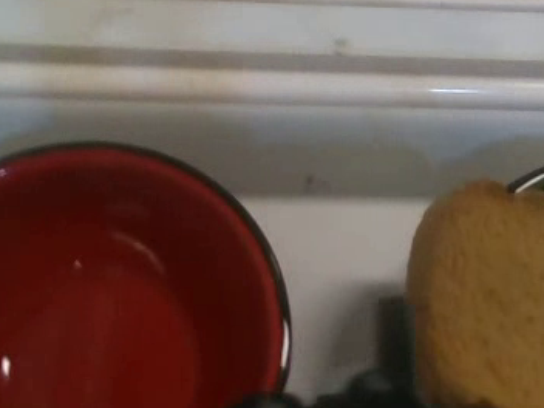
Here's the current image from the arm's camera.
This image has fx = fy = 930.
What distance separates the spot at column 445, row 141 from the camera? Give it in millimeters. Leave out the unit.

464

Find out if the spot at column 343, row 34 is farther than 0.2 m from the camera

Yes

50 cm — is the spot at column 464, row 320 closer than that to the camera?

Yes

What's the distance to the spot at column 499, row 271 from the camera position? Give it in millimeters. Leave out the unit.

350

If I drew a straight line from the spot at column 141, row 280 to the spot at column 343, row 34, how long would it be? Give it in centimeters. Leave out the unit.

17.0

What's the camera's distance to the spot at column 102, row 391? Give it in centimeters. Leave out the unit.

41.0

